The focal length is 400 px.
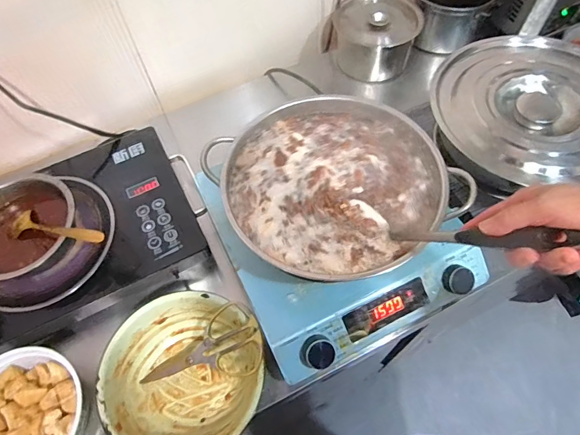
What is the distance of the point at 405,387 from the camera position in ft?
4.215

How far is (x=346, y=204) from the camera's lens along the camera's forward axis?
53.6 cm

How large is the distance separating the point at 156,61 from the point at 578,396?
157.1 cm

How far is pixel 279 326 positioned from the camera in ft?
1.741

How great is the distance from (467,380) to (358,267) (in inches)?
42.57

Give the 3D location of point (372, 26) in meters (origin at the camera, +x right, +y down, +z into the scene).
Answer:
(0.170, -0.394, 0.823)

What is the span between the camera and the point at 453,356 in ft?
4.425

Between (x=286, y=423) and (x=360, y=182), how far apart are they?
0.957 metres

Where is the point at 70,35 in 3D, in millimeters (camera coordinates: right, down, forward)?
(-376, -310, 673)

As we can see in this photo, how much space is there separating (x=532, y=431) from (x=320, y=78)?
1241mm

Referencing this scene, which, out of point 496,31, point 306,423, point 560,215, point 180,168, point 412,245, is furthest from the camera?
point 306,423

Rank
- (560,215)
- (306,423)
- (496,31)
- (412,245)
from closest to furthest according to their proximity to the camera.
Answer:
(560,215)
(412,245)
(496,31)
(306,423)

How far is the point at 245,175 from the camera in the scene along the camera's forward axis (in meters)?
0.581

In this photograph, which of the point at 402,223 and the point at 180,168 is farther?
the point at 180,168

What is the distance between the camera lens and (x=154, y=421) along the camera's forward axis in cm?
54.3

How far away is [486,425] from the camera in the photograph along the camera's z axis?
49.54 inches

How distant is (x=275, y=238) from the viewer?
518 mm

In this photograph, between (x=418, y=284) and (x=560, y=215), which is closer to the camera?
(x=560, y=215)

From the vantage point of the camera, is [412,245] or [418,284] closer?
[412,245]

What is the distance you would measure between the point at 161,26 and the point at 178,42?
46 mm

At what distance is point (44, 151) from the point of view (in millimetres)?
802

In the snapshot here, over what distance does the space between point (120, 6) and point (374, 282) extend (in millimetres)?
622

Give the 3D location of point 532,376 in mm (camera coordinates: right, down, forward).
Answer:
(801, 525, 1329)
